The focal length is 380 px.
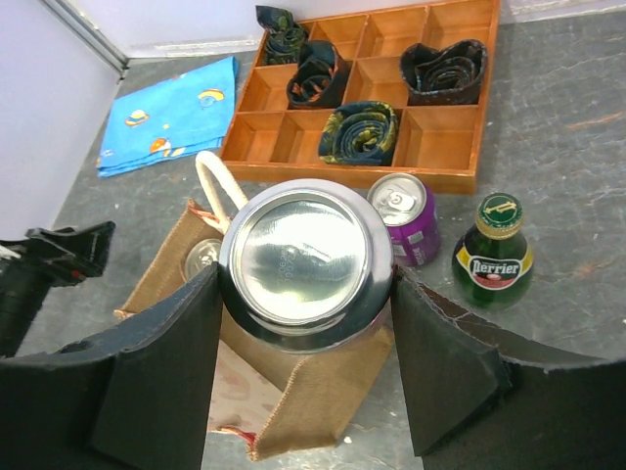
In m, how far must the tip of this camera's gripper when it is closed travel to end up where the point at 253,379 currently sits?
0.324

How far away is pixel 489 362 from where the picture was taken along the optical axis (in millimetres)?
67

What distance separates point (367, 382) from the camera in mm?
388

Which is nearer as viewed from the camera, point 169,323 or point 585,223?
point 169,323

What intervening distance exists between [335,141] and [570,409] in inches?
17.48

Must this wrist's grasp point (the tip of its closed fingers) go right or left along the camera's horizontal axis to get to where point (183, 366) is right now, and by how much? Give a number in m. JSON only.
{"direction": "left", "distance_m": 0.031}

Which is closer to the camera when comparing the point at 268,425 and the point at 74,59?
the point at 268,425

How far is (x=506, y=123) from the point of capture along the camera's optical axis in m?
0.454

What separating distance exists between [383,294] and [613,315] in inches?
13.31

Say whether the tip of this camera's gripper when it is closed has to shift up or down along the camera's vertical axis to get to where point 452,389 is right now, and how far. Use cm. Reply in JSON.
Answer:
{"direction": "down", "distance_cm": 1.7}

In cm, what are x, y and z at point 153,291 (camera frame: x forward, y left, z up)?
(38.9, 16.4, -5.6)

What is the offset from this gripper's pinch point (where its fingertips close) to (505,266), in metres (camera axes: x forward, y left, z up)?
(0.128, -0.142, -0.005)

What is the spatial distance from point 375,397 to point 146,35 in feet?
2.601

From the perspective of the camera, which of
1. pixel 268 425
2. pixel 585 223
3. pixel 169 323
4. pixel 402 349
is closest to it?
pixel 169 323

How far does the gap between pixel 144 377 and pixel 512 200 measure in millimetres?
231

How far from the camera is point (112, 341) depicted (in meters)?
0.079

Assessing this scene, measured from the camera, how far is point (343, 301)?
0.123 meters

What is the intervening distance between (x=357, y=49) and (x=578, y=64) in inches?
10.63

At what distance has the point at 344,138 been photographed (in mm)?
480

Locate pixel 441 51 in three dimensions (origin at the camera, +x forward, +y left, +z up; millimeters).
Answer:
(448, -152, 218)

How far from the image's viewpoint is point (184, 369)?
9.7cm

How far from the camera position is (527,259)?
0.934 feet

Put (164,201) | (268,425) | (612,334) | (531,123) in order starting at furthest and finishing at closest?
(164,201) → (531,123) → (612,334) → (268,425)

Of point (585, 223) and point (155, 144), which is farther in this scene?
point (155, 144)

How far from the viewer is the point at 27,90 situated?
71.3 cm

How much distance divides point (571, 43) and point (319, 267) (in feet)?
1.704

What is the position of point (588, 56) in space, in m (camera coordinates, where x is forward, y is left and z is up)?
(0.447, -0.326, 0.213)
